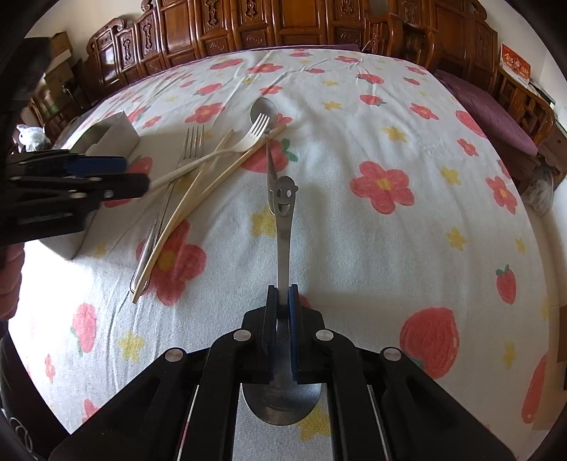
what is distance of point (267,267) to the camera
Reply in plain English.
Looking through the camera, point (267,267) is about 0.139m away.
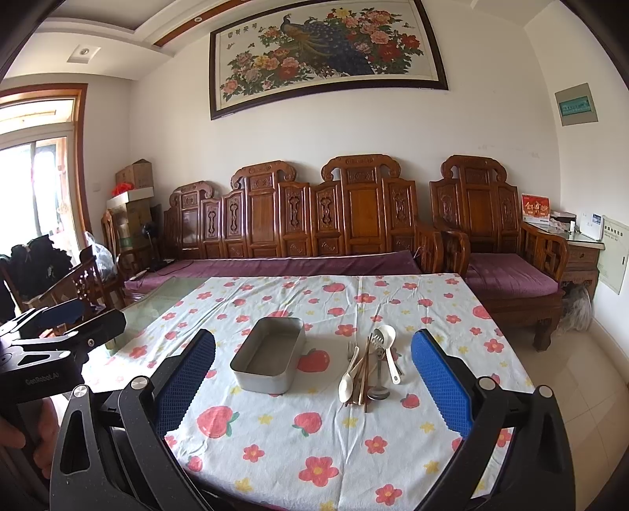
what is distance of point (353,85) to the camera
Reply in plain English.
Looking through the camera, point (353,85) is about 1.298m away.
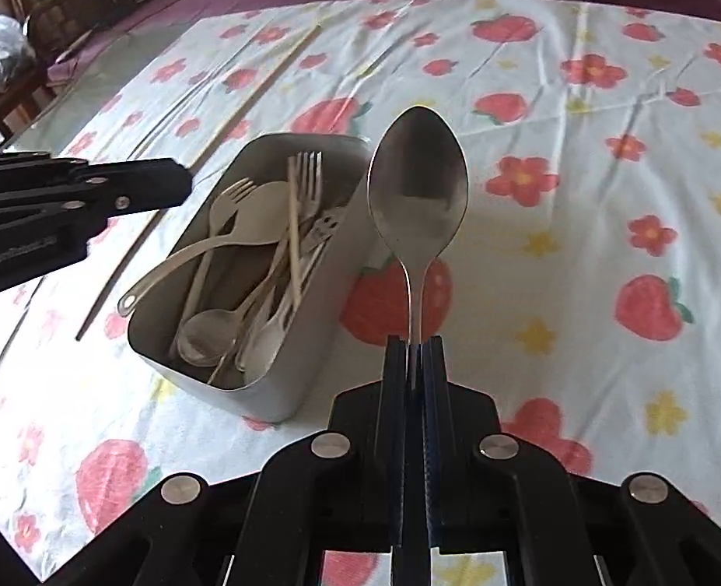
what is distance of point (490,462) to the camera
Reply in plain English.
Looking through the camera, point (490,462) is about 0.078m away.
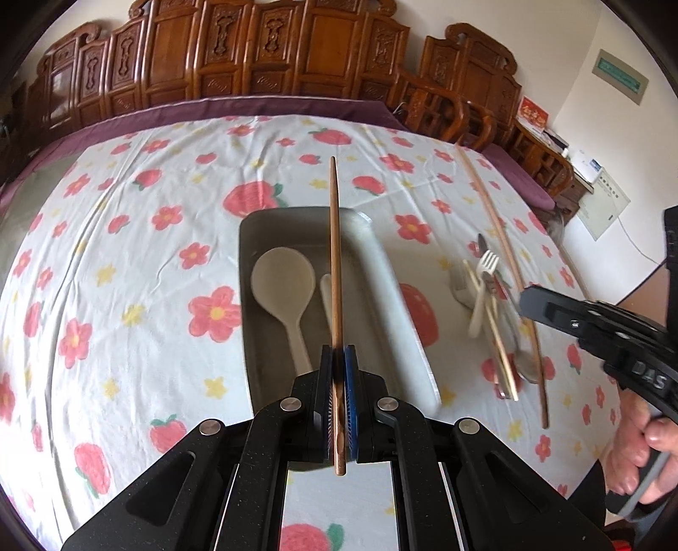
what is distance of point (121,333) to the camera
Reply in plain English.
Looking through the camera, point (121,333) is about 0.179m away.
